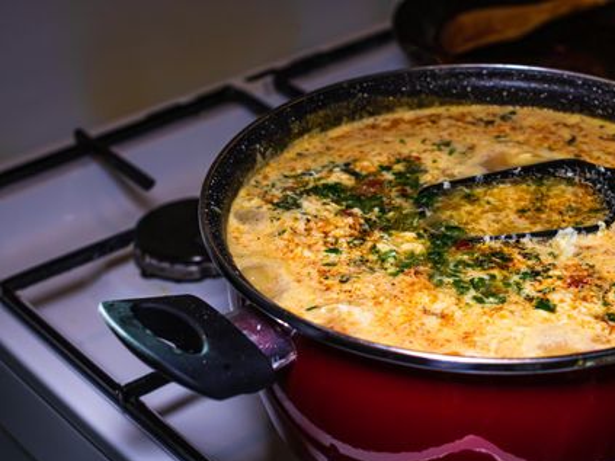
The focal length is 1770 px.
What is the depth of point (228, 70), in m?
1.211
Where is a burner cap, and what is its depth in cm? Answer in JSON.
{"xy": [172, 243], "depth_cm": 98.1}
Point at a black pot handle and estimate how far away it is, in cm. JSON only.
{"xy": [194, 343], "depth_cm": 75.7}
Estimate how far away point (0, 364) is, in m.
0.921
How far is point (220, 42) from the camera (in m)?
1.193
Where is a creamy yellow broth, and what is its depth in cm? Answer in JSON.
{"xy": [458, 285], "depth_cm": 81.3}
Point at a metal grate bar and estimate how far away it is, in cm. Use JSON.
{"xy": [114, 160], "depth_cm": 104.4}
